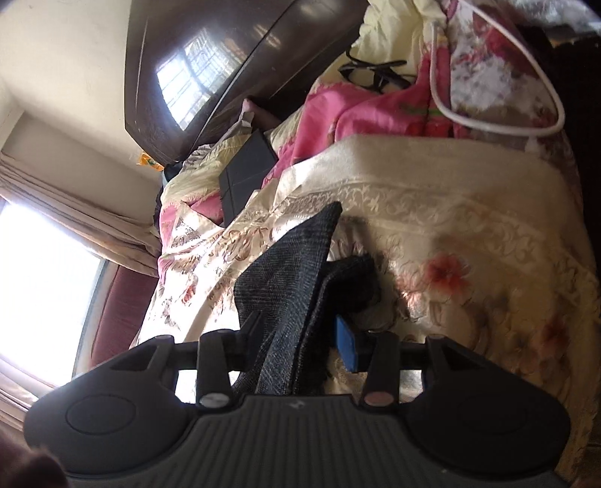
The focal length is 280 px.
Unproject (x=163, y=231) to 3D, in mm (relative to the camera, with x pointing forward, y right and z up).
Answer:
(926, -481, 81)

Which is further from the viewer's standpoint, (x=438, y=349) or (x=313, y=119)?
(x=313, y=119)

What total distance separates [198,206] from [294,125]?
0.36 m

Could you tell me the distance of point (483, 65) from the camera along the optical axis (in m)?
0.13

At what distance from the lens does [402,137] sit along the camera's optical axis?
179 millimetres

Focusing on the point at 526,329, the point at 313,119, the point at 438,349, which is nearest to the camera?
the point at 438,349

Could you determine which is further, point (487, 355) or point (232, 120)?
point (232, 120)

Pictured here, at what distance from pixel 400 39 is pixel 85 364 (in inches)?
112.66

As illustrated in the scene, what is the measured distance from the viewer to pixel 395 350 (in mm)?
80

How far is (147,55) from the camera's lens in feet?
1.98

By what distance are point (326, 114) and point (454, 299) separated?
0.23 metres

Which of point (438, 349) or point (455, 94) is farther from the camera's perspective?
point (455, 94)

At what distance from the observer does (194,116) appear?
836 millimetres

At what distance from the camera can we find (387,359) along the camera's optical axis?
0.07 metres

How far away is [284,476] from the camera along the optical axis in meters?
0.04

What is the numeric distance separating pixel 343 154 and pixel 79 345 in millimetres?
2731

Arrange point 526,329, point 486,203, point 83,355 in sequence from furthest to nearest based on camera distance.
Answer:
point 83,355 → point 486,203 → point 526,329

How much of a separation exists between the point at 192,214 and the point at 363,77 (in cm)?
56.5

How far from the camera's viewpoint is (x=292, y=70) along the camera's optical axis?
0.51 meters

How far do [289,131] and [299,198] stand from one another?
0.19 meters

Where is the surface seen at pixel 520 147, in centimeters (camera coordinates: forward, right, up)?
(11.8, 13.3, 6.3)

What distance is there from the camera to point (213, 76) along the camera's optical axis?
61.2 cm

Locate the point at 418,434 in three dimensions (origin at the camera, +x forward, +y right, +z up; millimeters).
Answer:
(43, 24, -36)
